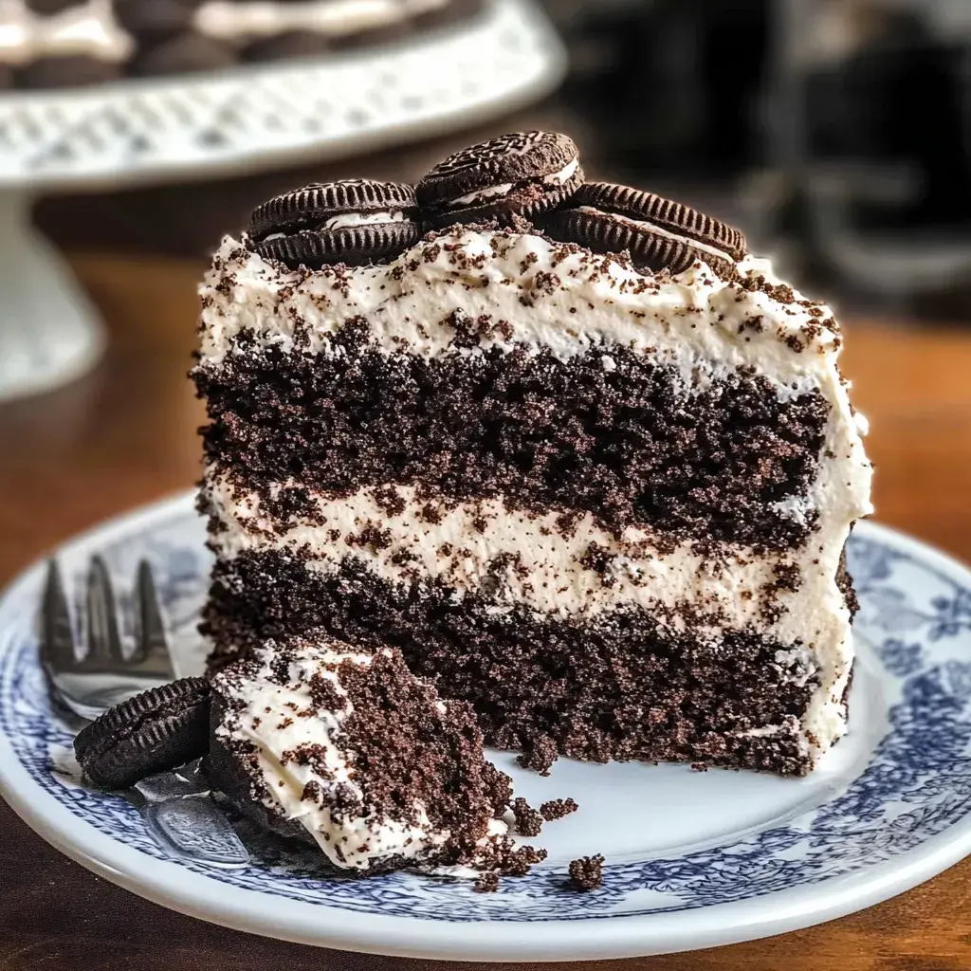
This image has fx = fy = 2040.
### How far is it from the slice of chocolate cake seen at (539, 457) over to the fork seen at (127, 679)?
0.115 m

### How far is it from the oreo cookie seen at (646, 229) over to the chocolate cake layer seen at (524, 432)?
0.053 m

### I'm about to grab the slice of chocolate cake seen at (539, 457). How wide is it?
0.121 m

### How wide should I open the fingers to get around the fork seen at (127, 679)?
0.023 m

### Which of the chocolate cake layer seen at (524, 432) and the oreo cookie seen at (646, 229) is the physically bigger object?
The chocolate cake layer

